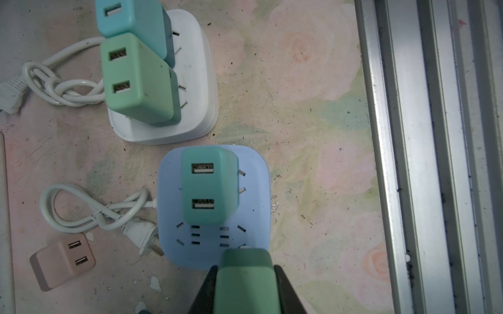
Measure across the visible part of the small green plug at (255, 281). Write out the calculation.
Actual span ≈ 2.5 cm
Endpoints: (216, 281), (277, 281)
Span in the image = 277 − 216 = 61 px
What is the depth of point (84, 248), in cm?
19.0
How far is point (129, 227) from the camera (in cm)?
17.1
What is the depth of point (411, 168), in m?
0.144
